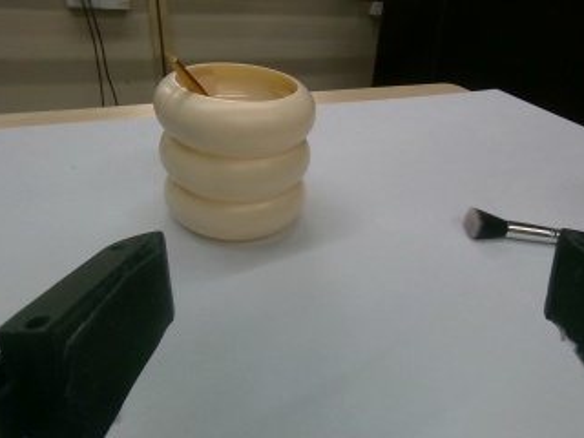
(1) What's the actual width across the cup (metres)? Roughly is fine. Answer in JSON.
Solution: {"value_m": 0.10}
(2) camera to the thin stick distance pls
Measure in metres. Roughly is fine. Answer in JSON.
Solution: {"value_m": 0.22}
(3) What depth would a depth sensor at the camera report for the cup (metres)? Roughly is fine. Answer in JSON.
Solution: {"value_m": 0.23}
